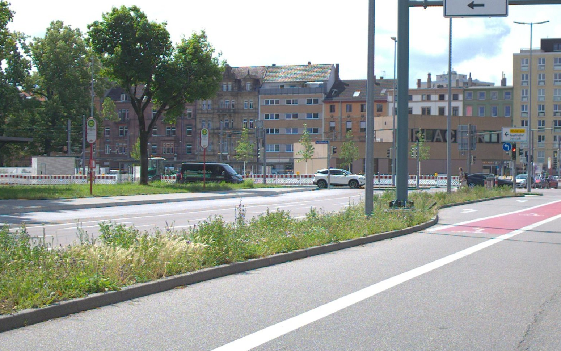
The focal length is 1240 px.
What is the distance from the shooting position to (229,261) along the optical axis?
51.7ft

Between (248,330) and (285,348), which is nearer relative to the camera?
(285,348)

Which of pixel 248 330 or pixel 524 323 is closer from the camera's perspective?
pixel 248 330

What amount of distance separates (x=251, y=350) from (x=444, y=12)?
25.4m

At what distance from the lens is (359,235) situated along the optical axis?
72.9 ft

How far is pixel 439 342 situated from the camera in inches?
405

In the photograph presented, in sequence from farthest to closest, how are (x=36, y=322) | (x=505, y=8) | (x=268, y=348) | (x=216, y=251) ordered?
(x=505, y=8)
(x=216, y=251)
(x=36, y=322)
(x=268, y=348)

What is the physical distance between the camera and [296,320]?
37.5ft

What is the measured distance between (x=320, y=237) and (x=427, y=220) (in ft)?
32.9

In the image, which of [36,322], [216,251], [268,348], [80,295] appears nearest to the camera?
[268,348]

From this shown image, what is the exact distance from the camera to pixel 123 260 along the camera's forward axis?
13111 millimetres

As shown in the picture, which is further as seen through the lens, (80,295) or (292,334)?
(80,295)

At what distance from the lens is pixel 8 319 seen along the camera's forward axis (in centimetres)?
1009

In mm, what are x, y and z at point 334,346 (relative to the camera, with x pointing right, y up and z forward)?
(431, -1361, 9932)

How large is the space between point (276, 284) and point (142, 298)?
2.36 metres

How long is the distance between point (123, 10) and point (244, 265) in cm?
6038

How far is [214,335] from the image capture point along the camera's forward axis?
403 inches

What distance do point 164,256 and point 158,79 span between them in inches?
2380

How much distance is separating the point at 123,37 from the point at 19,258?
61892 mm

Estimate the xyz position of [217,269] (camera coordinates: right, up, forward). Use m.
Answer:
(-0.76, -1.11, 14.88)

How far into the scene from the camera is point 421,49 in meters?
34.3

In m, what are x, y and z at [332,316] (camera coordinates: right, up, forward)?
(0.49, -1.32, 11.69)

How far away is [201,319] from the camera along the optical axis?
1118 centimetres
